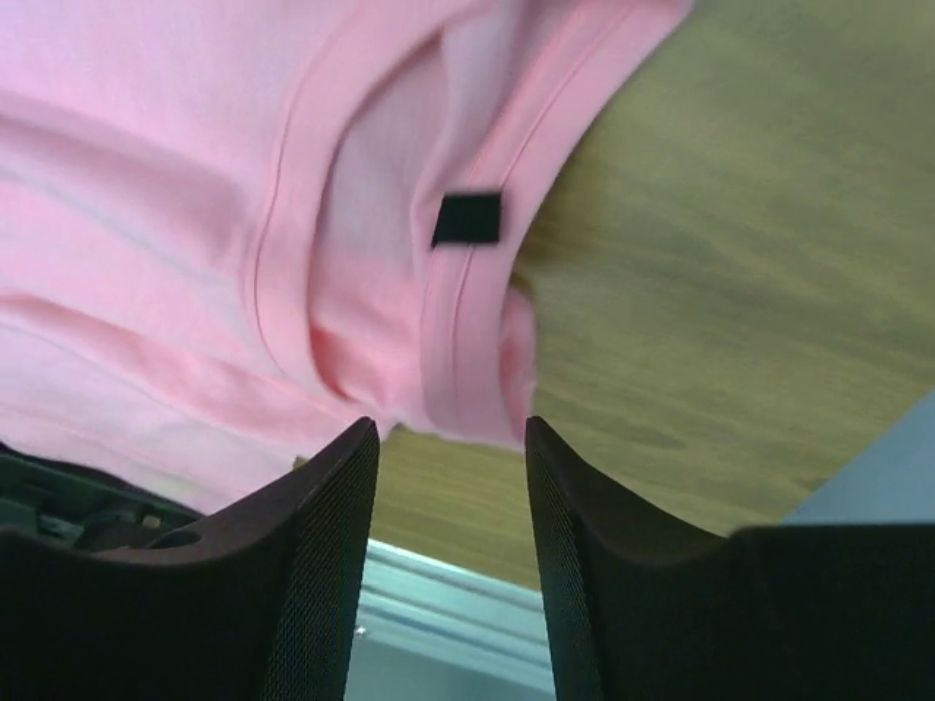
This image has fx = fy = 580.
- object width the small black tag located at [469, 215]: 19mm
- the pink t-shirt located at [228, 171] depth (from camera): 174mm
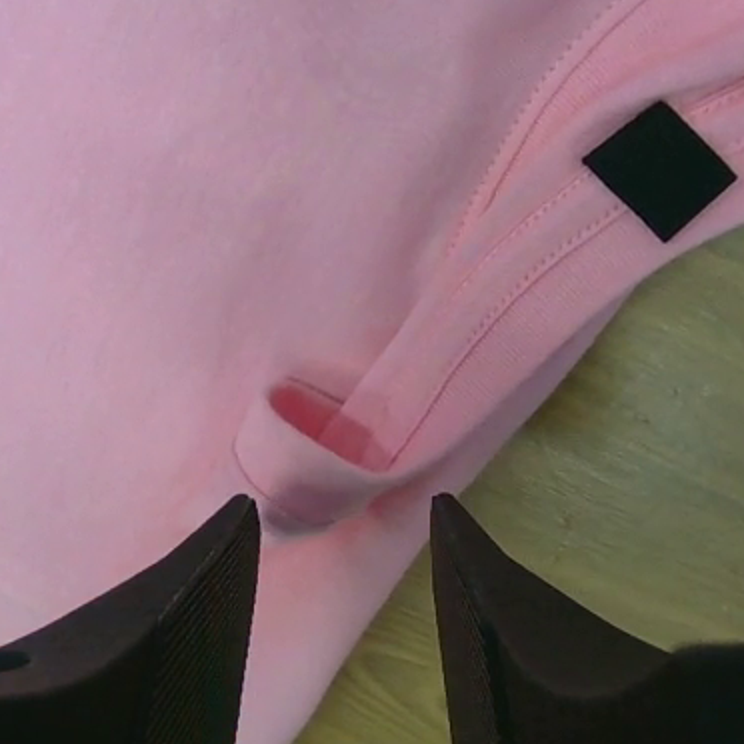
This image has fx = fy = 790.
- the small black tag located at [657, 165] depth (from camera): 137mm
